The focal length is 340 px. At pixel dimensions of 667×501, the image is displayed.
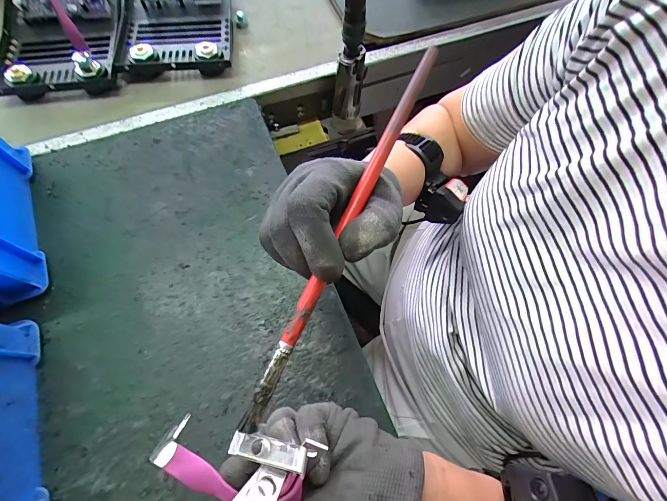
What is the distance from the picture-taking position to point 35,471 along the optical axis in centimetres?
29.6

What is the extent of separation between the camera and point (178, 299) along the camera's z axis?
36.4 centimetres

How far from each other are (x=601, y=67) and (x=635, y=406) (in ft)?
0.659

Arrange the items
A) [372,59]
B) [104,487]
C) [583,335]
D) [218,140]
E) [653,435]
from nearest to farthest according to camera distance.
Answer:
[653,435] → [583,335] → [104,487] → [218,140] → [372,59]

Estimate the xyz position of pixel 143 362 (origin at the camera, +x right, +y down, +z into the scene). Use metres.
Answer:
(-0.189, 0.111, 0.340)

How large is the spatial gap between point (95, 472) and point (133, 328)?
126 millimetres

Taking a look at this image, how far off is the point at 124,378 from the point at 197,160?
0.259 metres

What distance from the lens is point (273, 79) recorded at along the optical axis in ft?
1.636

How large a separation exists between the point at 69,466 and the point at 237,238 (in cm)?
25.7

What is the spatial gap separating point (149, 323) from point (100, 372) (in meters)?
0.061

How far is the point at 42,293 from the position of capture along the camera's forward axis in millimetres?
358

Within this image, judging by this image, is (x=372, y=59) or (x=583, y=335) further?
(x=372, y=59)

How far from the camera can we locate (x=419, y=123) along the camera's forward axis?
0.353 m

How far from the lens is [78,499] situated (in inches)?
11.60

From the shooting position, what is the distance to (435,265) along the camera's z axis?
1.312 ft

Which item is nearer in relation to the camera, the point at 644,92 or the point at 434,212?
the point at 644,92

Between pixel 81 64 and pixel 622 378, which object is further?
pixel 81 64

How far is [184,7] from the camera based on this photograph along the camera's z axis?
1.781ft

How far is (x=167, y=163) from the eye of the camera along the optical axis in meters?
0.431

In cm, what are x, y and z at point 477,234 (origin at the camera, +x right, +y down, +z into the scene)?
(12.4, -1.4, 29.3)

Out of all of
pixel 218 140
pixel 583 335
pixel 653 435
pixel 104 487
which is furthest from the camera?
pixel 218 140

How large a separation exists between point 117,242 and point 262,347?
20.7cm

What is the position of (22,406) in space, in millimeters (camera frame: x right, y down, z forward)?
(-278, 139, 305)
